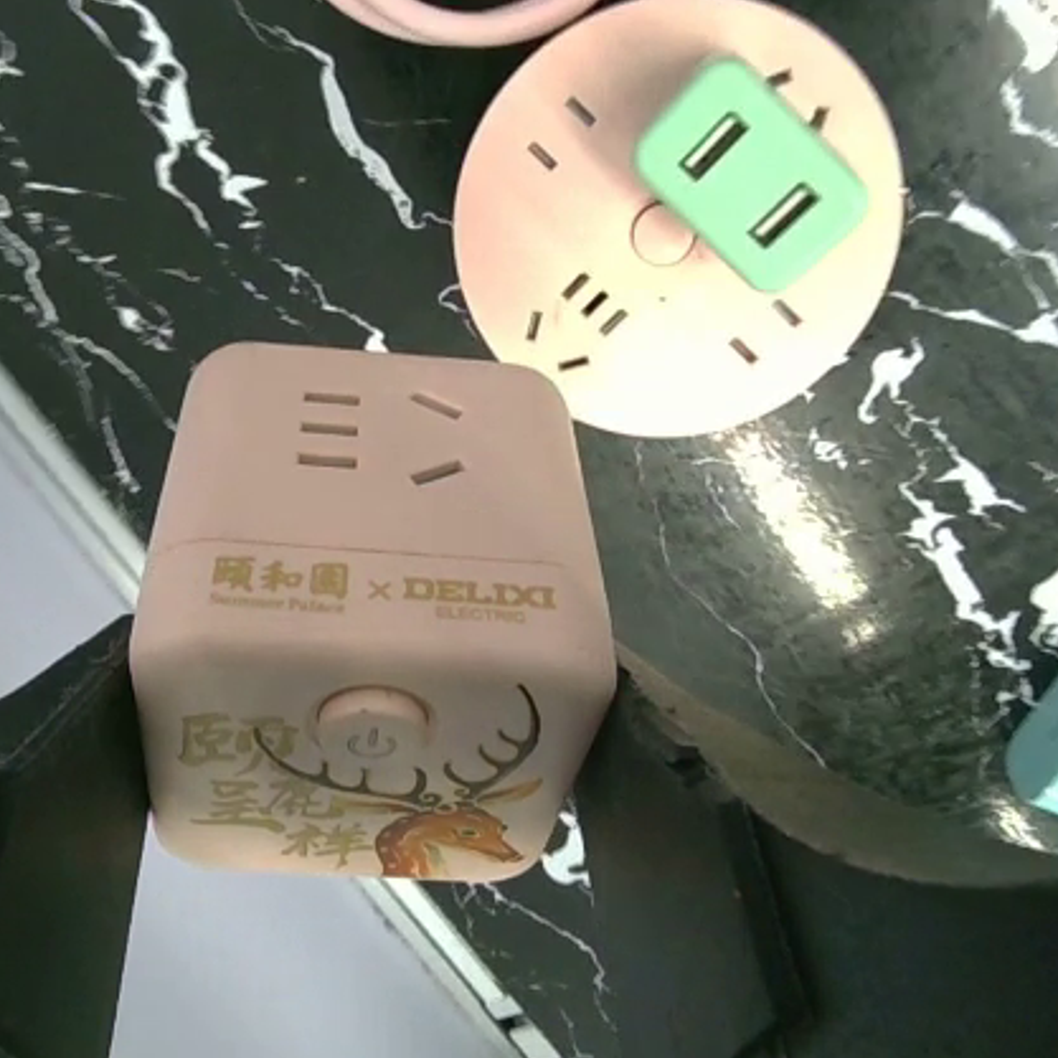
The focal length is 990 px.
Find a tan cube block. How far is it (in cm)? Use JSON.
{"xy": [379, 536], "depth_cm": 11.7}
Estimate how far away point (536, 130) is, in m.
0.225
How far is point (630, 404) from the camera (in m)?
0.246
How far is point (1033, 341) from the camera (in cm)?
24.0
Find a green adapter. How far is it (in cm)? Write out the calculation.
Pixel: (734, 171)
Opposite edges: (673, 102), (830, 251)
Span in the image = sqrt((830 - 673)**2 + (251 - 102)**2) = 216 px
Real span ~ 3.9 cm
Depth = focal length * real span / span in the image = 990 * 3.9 / 216 = 17.9 cm
